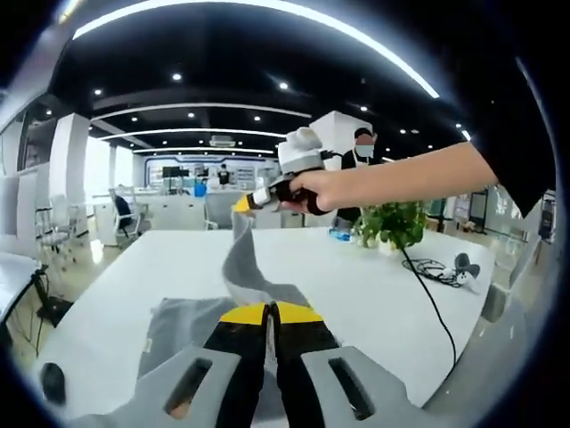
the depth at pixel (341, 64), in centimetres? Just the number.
200.9
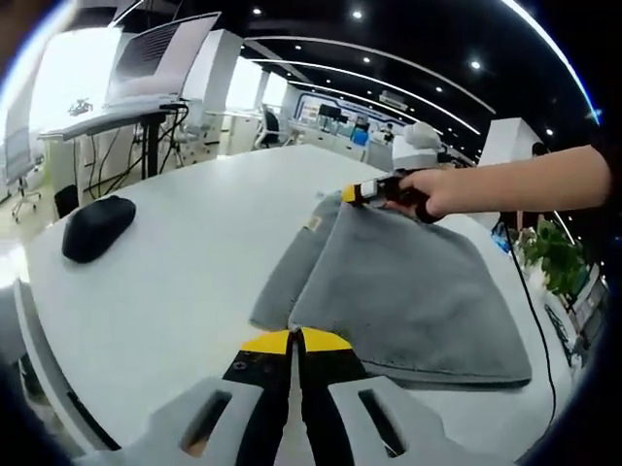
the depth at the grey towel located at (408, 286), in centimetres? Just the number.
19.5
